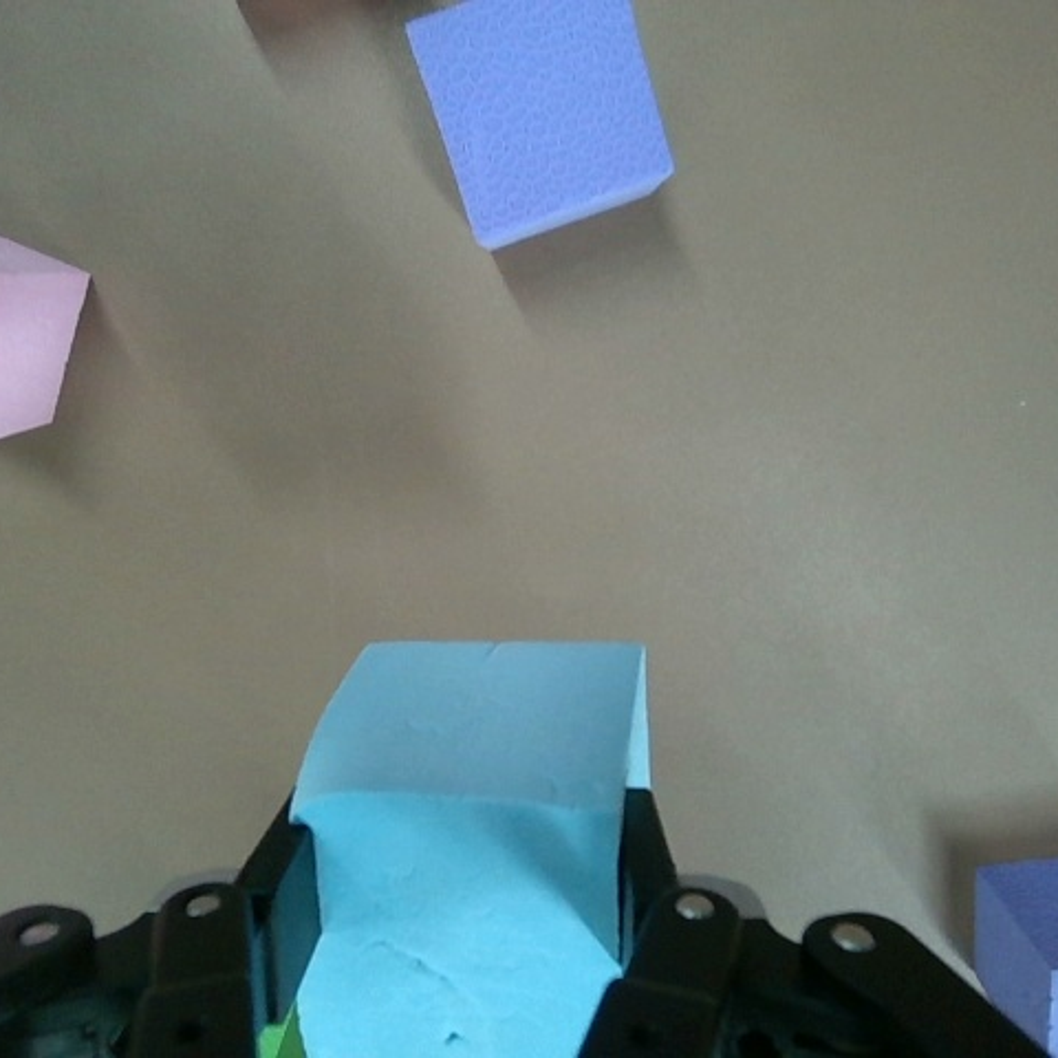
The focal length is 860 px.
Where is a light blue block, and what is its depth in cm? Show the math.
Position in the image: (466, 776)
Endpoints: (316, 850), (618, 850)
Apparent size = 618 - 316 = 302 px
Actual size: about 4.8 cm
Depth = focal length * actual size / apparent size = 860 * 4.8 / 302 = 13.7 cm
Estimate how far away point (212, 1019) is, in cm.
8.6
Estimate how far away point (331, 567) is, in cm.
34.0
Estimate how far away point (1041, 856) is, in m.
0.370
